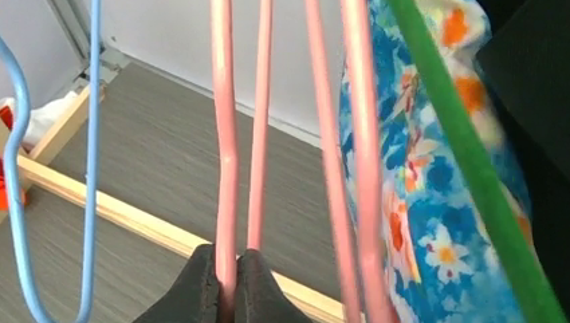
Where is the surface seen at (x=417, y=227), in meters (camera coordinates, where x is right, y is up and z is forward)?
(0.047, -0.024, 0.213)

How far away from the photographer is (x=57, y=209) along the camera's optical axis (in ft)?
2.000

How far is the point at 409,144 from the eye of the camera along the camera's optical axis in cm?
22.8

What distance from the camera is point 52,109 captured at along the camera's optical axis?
0.697m

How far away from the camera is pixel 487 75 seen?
0.640 feet

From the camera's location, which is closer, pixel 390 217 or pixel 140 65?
pixel 390 217

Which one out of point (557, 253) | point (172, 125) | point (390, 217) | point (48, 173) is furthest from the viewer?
point (172, 125)

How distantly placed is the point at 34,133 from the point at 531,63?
0.603 m

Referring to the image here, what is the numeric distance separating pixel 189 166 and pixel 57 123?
0.170 meters

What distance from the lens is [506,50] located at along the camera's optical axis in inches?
7.14

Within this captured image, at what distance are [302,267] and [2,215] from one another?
33.2cm

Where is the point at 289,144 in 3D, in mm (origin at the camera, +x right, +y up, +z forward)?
(3, 18, 635)

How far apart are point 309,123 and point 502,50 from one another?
45.2 cm

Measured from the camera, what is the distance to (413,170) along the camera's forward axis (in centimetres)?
22.1

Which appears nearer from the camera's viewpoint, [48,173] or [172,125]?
[48,173]

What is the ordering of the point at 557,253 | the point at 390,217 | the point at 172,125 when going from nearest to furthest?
the point at 557,253
the point at 390,217
the point at 172,125

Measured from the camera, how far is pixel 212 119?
26.01 inches

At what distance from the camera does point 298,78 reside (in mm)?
594

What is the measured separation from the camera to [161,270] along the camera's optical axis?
1.837ft

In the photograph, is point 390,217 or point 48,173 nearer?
point 390,217

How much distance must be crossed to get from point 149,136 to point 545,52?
0.543m

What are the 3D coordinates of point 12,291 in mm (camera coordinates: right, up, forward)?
(-277, -132, 563)

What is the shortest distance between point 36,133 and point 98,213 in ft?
0.459
